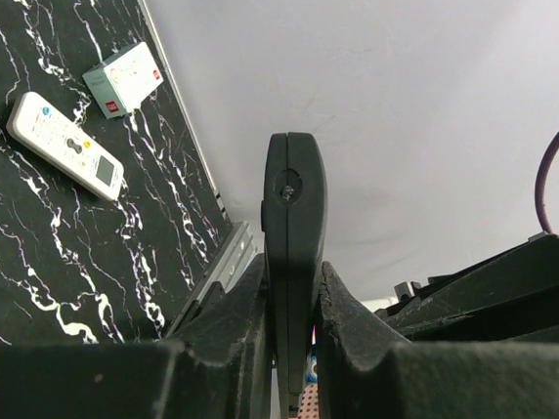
**Question:** Along the viewing direction, how far away is the surface at column 490, row 266, in m? Round it. Number only.
**Answer:** 0.19

**Question:** I need to know which of the surface at column 496, row 4 and the surface at column 364, row 274 is farther from the camera.
**Answer:** surface at column 364, row 274

**Question:** In this picture, how far from the camera is the surface at column 273, row 128, in m? Round it. Number only.
**Answer:** 0.75

**Question:** Is the camera closer to the surface at column 274, row 352 than to the surface at column 182, row 170?
**Answer:** Yep.

**Question:** So how far away from us is the surface at column 388, row 273 in this picture, in m? Round it. Number only.
**Answer:** 0.84

